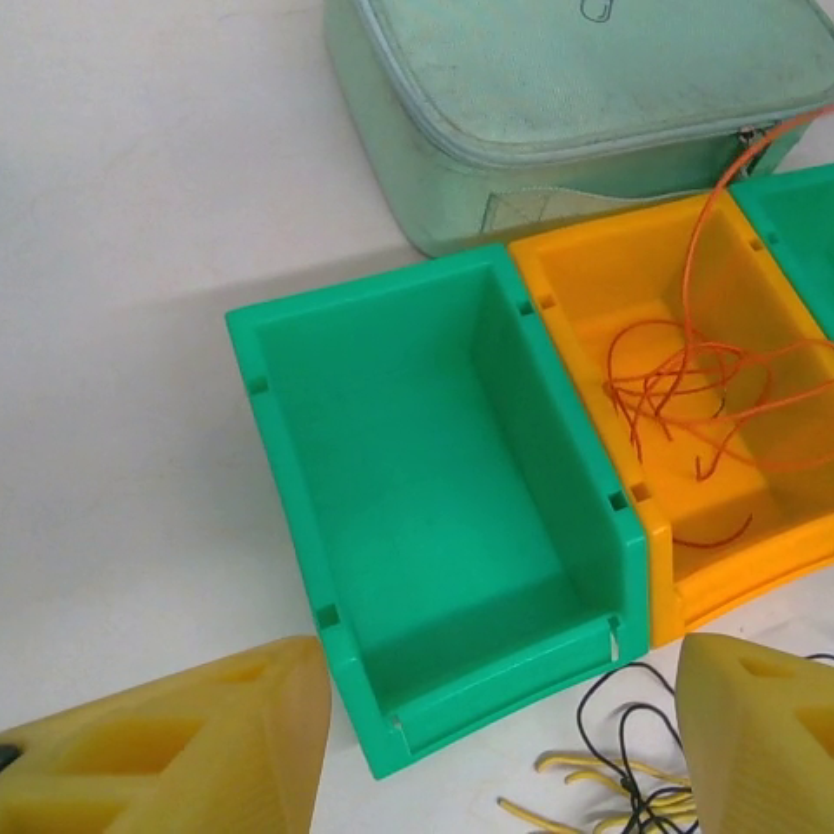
required lateral move for the orange bin located at x=600, y=277:
Right.
fingertip-to-green plastic bin located at x=468, y=537 lateral offset:
0.014 m to the left.
the green plastic bin located at x=468, y=537 along-axis offset from the gripper tips:
0.194 m.
remaining gripper advance to the orange bin located at x=600, y=277:
0.266 m.
